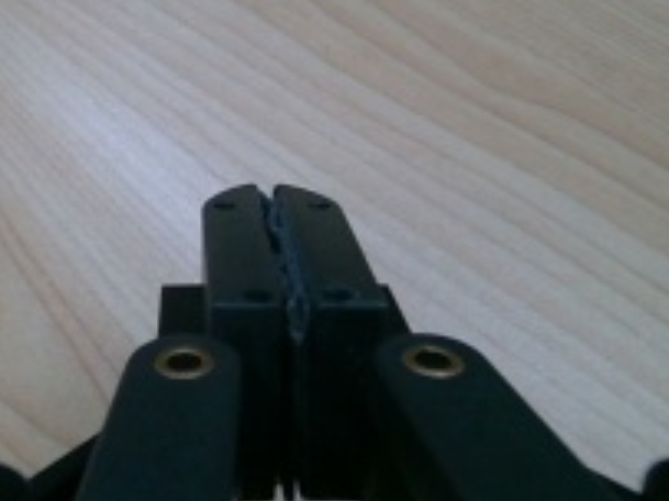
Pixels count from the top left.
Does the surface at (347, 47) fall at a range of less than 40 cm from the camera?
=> yes
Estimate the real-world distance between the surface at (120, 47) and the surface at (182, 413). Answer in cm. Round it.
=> around 13 cm
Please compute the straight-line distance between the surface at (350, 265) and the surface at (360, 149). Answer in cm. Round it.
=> around 8 cm
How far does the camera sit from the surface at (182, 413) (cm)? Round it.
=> around 6 cm
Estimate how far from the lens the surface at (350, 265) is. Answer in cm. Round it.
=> around 9 cm
